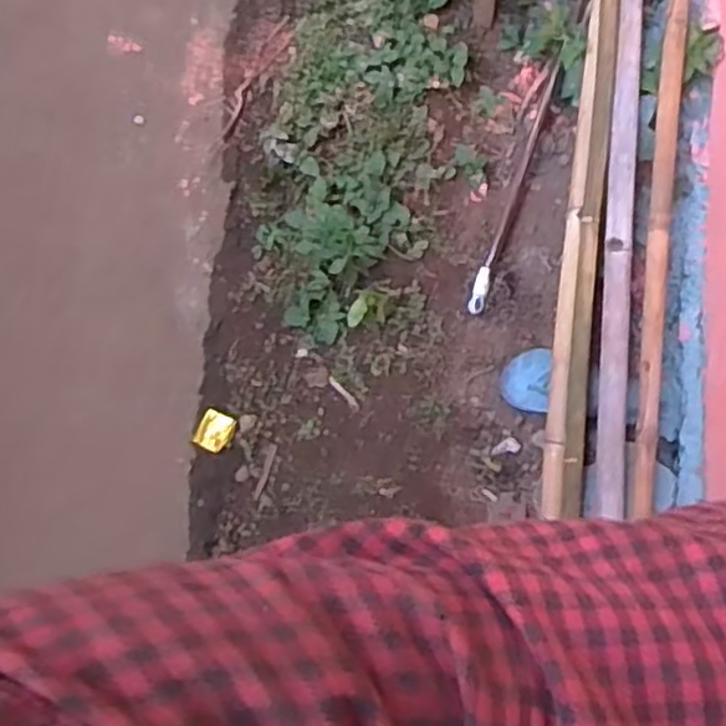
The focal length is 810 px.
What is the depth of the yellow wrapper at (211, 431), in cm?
141.0
